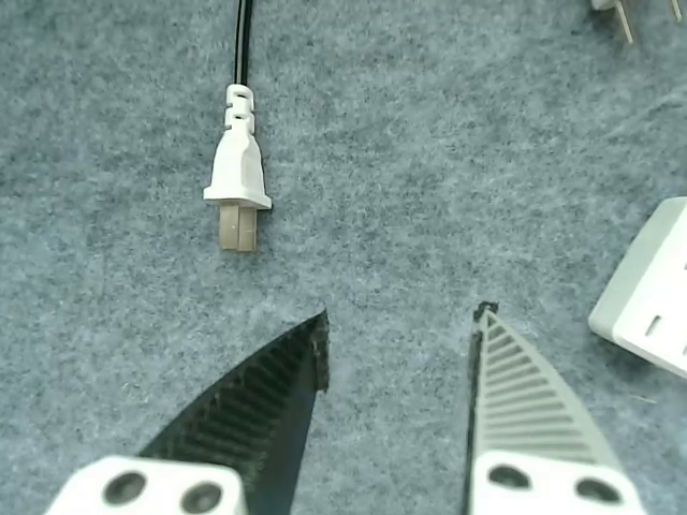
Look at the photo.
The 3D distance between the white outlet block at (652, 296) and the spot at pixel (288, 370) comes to 4.2 in.
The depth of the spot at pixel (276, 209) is 6.5 in.
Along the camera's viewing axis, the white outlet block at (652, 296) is 5.5 in out.
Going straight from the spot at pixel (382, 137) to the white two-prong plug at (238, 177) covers 1.9 in.
